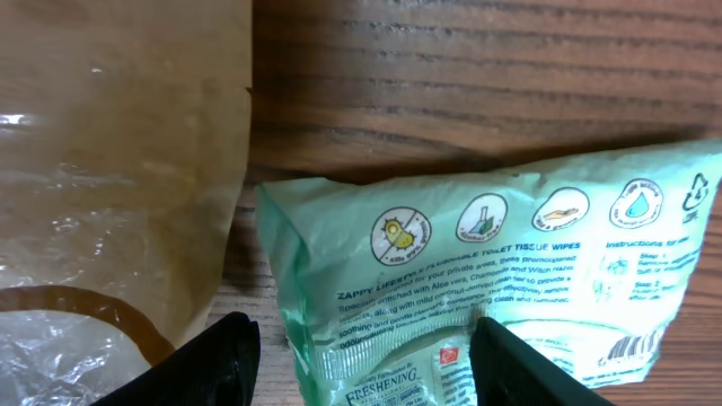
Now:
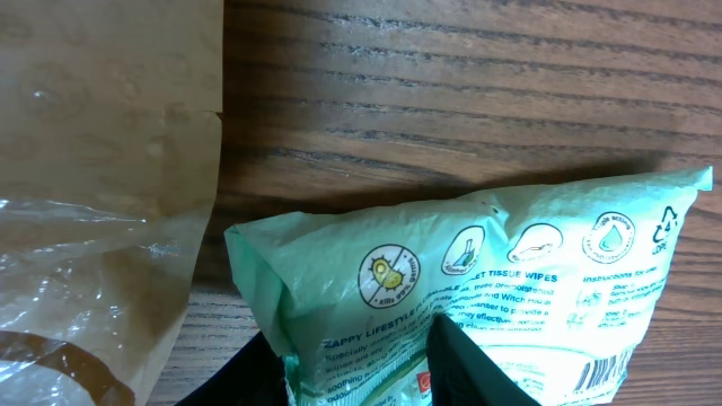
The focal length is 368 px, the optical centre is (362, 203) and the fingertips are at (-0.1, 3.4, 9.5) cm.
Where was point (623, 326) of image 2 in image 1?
[657, 300]
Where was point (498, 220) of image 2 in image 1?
[519, 186]
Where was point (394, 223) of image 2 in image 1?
[409, 188]
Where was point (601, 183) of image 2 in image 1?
[630, 151]
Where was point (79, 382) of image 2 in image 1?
[129, 336]
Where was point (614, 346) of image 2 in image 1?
[647, 322]
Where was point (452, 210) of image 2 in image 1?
[469, 178]
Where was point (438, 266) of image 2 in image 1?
[452, 232]
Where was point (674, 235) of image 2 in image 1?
[705, 205]
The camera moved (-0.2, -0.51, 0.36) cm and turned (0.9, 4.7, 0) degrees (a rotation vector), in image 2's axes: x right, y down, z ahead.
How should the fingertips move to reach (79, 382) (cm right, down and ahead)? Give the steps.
In image 1: (129, 336)
Lens distortion: small
Corrected for the turn = (129, 336) rotated by (-0.9, -4.7, 0) degrees = (83, 351)
Shift in y = 351 − 382 = -31 px
Pixels from centre = 351 − 203 = 148 px
Depth = (focal length × move down − pixels from centre × move ahead) / shift = (368 × (-0.51) − 148 × 0.36) / (-31) = (-187.68 − 53.28) / (-31) = -240.96 / (-31) = 7.8 cm
Right of the camera = (x − centre x) × depth / focal length = (79 − 362) × 7.8 / 368 = -6.0 cm
Down from the camera = (y − centre y) × depth / focal length = (382 − 203) × 7.8 / 368 = 3.8 cm
From the fingertips = (right, down, depth) − fingertips = (-6.0, 3.8, 7.8) − (-0.1, 3.4, 9.5) = (-5.9, 0.4, -1.7) cm
Between the fingers? no
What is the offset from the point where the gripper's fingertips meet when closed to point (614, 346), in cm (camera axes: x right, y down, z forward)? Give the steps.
In image 1: (647, 322)
Lens distortion: small
Corrected for the turn = (647, 322) rotated by (-0.9, -4.7, 0) degrees = (603, 321)
Shift in y = 321 − 346 = -25 px
Pixels from centre = 321 − 203 = 118 px
Depth = (focal length × move down − pixels from centre × move ahead) / shift = (368 × (-0.51) − 118 × 0.36) / (-25) = (-187.68 − 42.48) / (-25) = -230.16 / (-25) = 9.2 cm
Right of the camera = (x − centre x) × depth / focal length = (614 − 362) × 9.2 / 368 = 6.3 cm
Down from the camera = (y − centre y) × depth / focal length = (346 − 203) × 9.2 / 368 = 3.6 cm
From the fingertips = (right, down, depth) − fingertips = (6.3, 3.6, 9.2) − (-0.1, 3.4, 9.5) = (6.4, 0.2, -0.3) cm
Between the fingers? no
